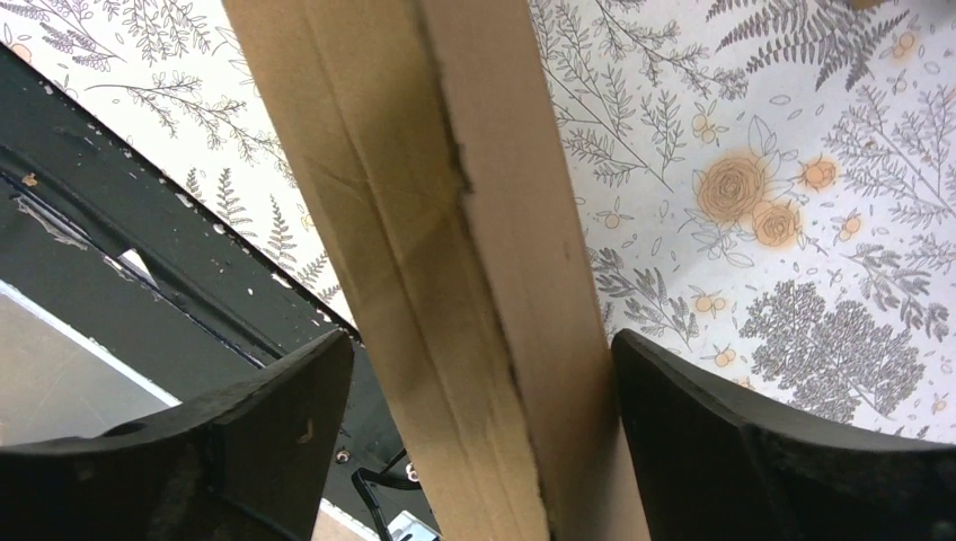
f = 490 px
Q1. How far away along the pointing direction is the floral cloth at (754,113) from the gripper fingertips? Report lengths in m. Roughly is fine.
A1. approximately 0.18 metres

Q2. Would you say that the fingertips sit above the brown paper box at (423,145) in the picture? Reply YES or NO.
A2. NO

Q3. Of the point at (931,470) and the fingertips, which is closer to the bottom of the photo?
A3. the point at (931,470)

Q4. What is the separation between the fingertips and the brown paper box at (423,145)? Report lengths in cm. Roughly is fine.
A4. approximately 7 centimetres

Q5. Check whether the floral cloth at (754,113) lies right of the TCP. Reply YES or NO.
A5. YES

